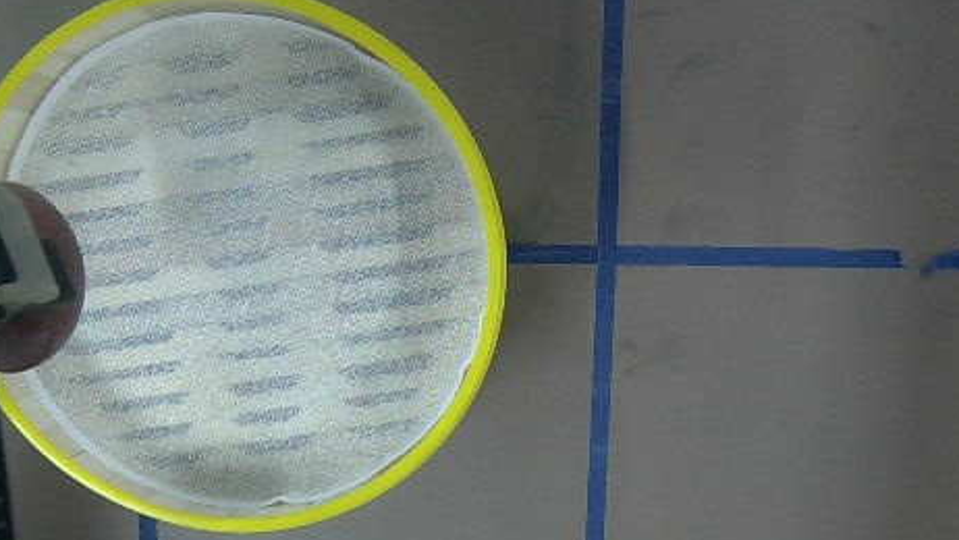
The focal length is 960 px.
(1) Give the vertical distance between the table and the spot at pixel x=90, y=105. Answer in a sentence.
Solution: It's 0.090 m up.
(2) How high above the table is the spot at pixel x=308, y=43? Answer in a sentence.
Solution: Its height is 0.092 m.
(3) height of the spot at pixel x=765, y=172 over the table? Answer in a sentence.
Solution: It's 0.000 m up.
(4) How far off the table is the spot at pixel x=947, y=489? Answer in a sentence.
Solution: Its height is 0.000 m.
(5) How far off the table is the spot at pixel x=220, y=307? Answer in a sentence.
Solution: It's 0.088 m up.
